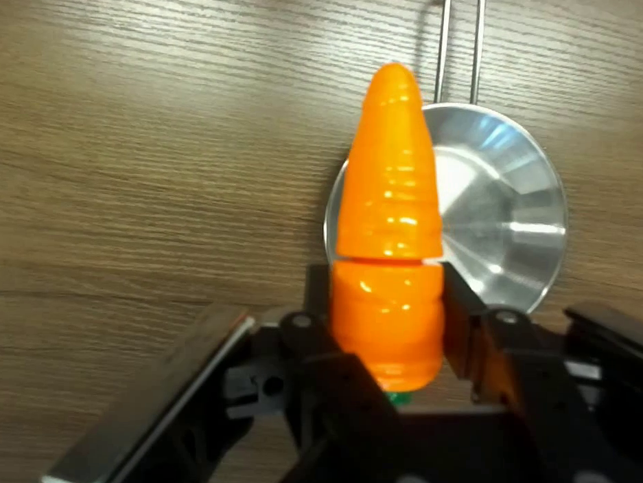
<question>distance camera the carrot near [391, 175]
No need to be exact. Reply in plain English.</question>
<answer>Relative to the camera, the carrot near [391, 175] sits at a depth of 6 in.</answer>
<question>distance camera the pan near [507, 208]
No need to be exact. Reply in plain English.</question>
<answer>Relative to the camera, the pan near [507, 208] sits at a depth of 12 in.</answer>
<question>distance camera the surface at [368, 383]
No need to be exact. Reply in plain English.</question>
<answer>Relative to the camera, the surface at [368, 383] sits at a depth of 4 in.</answer>
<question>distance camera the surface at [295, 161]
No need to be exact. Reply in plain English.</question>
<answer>Relative to the camera, the surface at [295, 161] sits at a depth of 12 in.</answer>
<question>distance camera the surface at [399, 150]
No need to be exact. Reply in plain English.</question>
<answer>Relative to the camera, the surface at [399, 150] sits at a depth of 6 in.</answer>
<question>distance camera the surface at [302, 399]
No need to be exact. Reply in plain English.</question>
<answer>Relative to the camera, the surface at [302, 399] sits at a depth of 4 in.</answer>
